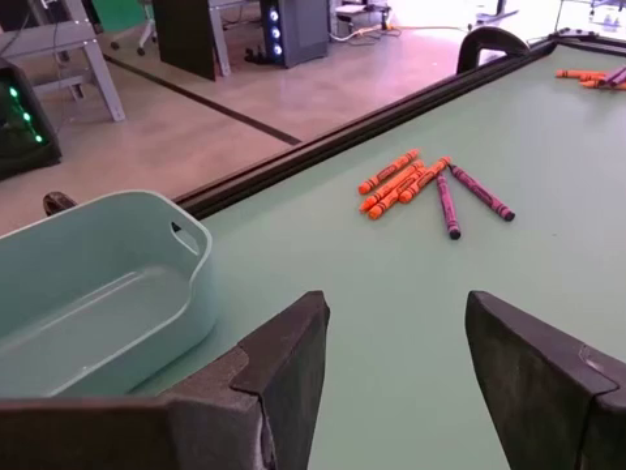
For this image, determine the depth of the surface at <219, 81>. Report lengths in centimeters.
Approximately 262.3 cm.
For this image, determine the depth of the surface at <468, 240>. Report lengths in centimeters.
Approximately 30.6 cm.
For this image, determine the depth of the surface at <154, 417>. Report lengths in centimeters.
Approximately 3.7 cm.
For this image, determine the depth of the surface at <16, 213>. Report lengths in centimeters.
Approximately 170.9 cm.
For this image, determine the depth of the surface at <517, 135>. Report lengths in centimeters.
Approximately 42.8 cm.
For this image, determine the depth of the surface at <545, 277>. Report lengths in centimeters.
Approximately 27.1 cm.
